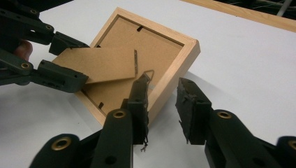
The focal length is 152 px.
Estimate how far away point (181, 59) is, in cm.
14.0
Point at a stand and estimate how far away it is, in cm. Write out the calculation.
Pixel: (98, 64)
Endpoints: (93, 47), (94, 83)
Span in pixels = √((94 − 93)² + (83 − 47)²) = 36 px
True span ≈ 3.8 cm
Distance from the camera = focal length × true span / span in pixels = 152 × 3.8 / 36 = 16.0 cm
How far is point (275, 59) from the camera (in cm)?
23.0
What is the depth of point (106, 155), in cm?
4.8
